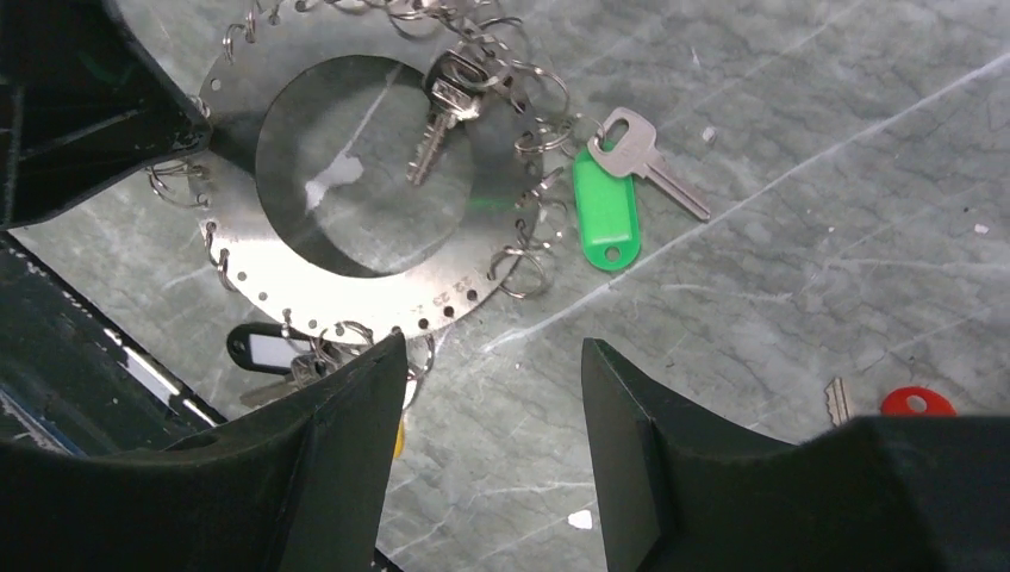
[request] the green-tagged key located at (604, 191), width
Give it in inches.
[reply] 0.8 in
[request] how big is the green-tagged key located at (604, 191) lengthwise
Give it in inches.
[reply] 1.5 in
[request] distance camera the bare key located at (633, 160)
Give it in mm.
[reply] 194 mm
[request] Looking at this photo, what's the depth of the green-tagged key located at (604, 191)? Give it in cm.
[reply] 19.6 cm
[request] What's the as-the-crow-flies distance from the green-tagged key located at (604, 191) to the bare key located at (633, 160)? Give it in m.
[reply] 0.016 m
